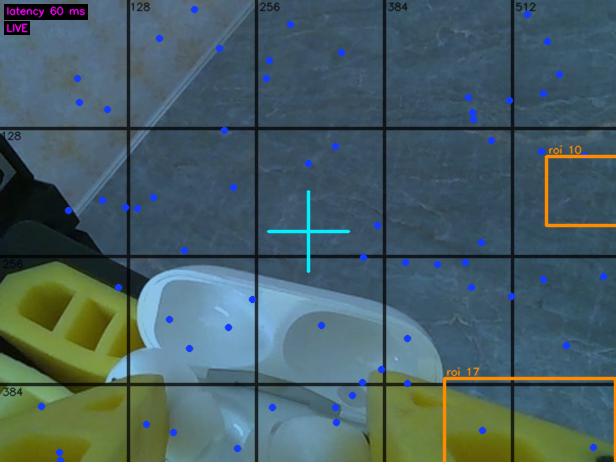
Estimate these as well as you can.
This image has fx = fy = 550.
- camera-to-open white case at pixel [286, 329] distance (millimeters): 106
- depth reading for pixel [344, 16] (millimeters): 621
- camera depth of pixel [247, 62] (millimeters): 658
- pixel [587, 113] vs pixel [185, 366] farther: pixel [587, 113]
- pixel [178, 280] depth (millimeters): 110
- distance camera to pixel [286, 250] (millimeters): 508
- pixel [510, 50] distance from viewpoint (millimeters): 505
